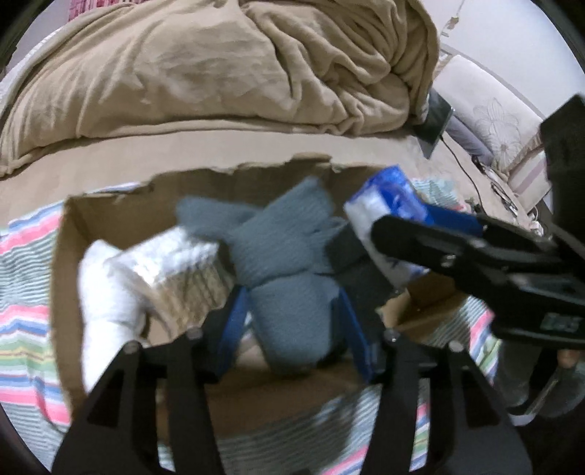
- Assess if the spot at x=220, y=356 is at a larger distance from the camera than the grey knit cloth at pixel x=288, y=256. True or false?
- false
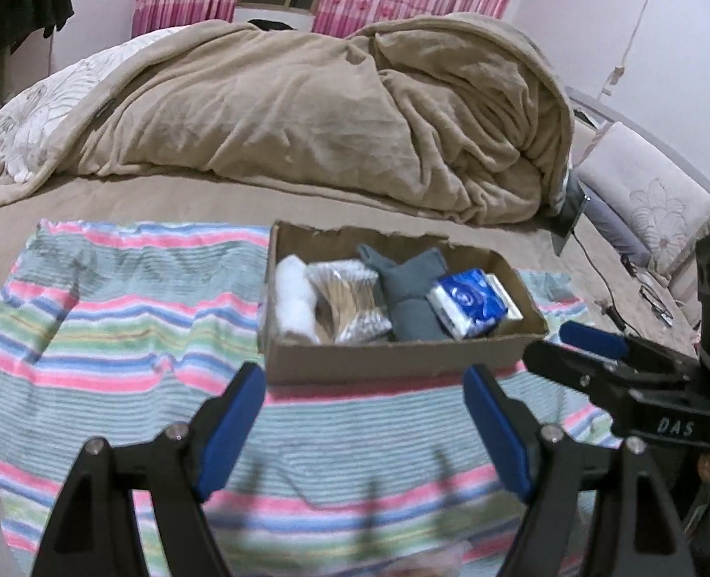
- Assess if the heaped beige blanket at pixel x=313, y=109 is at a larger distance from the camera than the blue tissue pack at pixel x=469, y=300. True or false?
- true
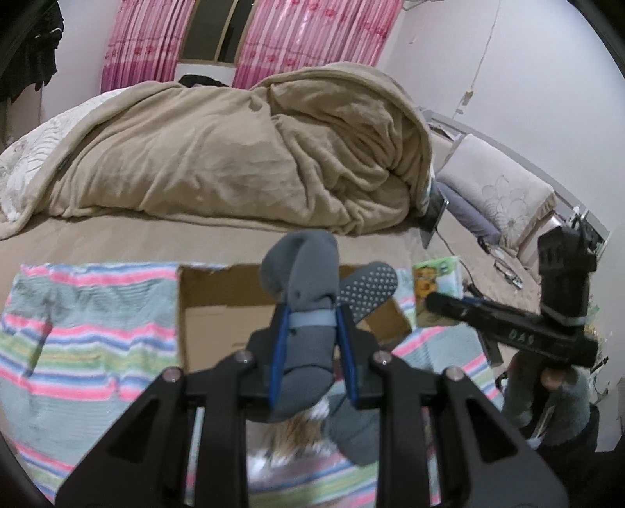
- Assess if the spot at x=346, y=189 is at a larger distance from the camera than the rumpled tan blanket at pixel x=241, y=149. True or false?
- true
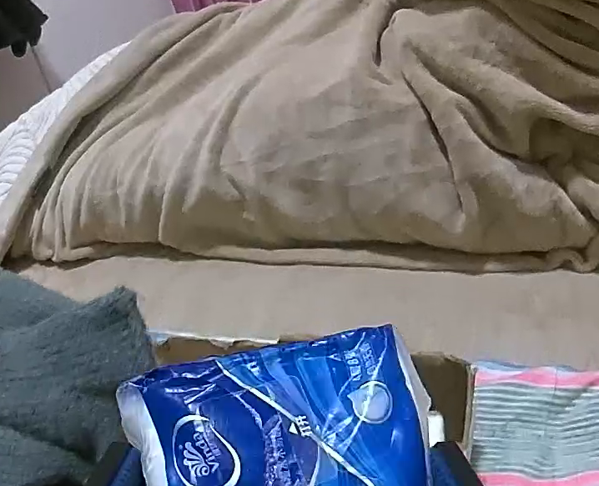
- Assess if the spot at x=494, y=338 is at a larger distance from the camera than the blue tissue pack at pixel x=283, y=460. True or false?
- true
